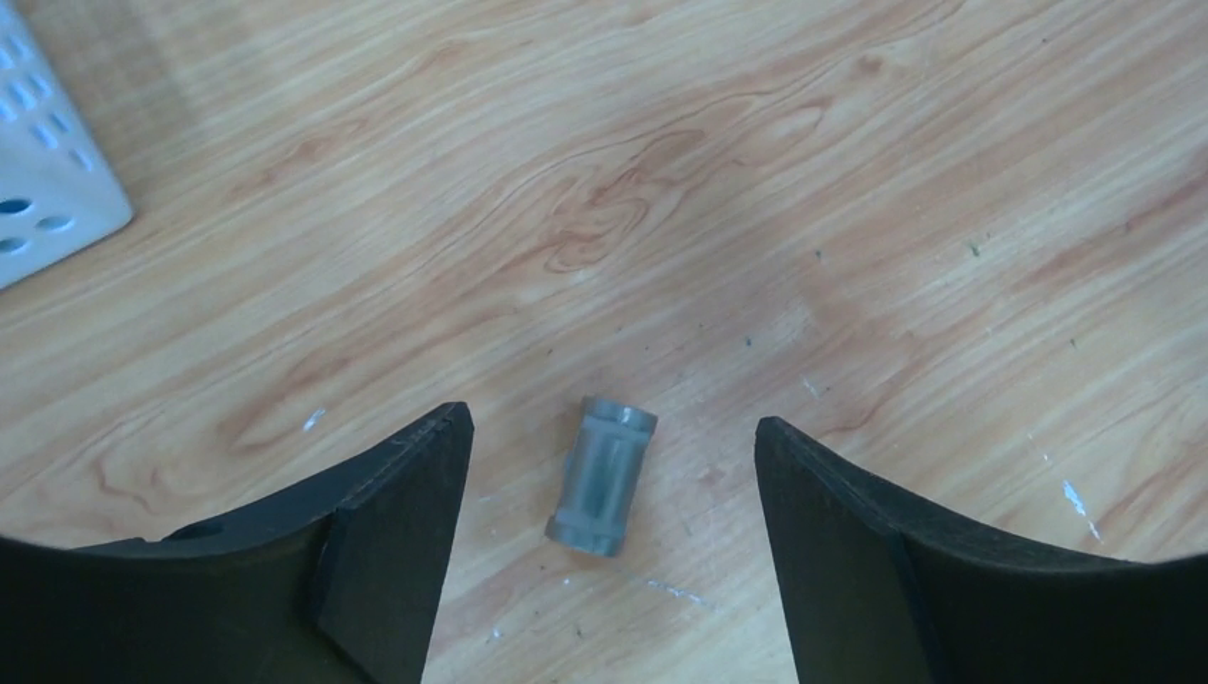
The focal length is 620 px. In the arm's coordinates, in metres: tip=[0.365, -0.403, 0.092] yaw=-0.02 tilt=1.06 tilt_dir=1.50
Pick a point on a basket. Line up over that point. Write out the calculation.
Basket: at (64, 205)
Spot straight below the gripper: (600, 433)
Gap right in the picture ≈ -0.169 m
Gap up in the picture ≈ 0.067 m
Picture right, in the arm's axes = (cos(yaw), sin(yaw)) = (cos(-0.02), sin(-0.02)) = (1.000, -0.020)
Picture up, in the arm's axes = (-sin(yaw), cos(yaw)) = (0.020, 1.000)
Move = gap right × picture right + gap up × picture up = -0.169 × (1.000, -0.020) + 0.067 × (0.020, 1.000) = (-0.168, 0.070) m
New position = tip + move = (0.365, -0.403) + (-0.168, 0.070) = (0.197, -0.333) m
Distance to move = √((-0.168)² + 0.070²) = 0.182 m
Lined up before the move (within 0.02 m)? 0.182 ≥ 0.02, so no
